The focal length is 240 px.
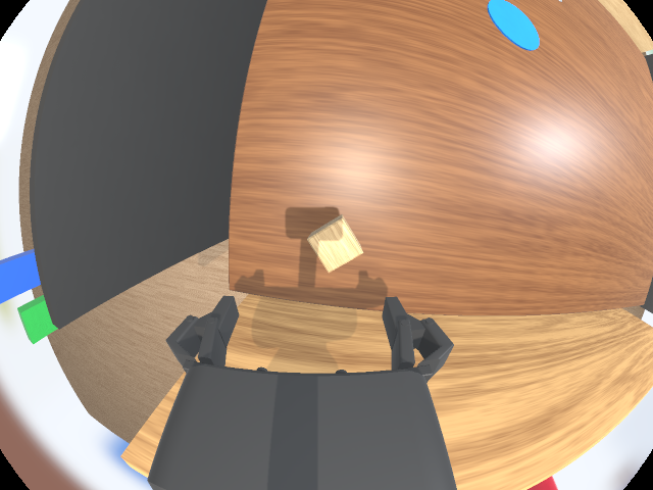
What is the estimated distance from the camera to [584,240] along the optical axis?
0.776 ft

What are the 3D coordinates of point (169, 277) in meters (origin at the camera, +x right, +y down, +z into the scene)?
(-0.915, 0.188, 1.186)

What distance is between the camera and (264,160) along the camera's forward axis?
0.807 feet

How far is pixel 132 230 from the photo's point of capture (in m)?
0.25

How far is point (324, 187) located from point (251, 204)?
84 mm

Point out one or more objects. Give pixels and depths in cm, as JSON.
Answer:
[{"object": "cube", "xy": [335, 243], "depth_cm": 22.2}]

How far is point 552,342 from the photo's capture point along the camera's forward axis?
0.27m

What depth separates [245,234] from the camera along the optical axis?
0.27 meters

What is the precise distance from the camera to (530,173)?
8.91 inches

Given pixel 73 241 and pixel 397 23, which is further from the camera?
pixel 397 23

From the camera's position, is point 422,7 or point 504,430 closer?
point 504,430

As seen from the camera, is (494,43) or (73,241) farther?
(494,43)

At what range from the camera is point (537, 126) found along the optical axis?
0.21 m

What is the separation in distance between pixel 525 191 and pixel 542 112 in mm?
129

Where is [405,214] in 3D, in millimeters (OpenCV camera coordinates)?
(86, -33, 251)

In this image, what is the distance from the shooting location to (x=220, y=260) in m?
1.14

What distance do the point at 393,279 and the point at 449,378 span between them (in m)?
0.14

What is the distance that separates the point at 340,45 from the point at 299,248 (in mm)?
246
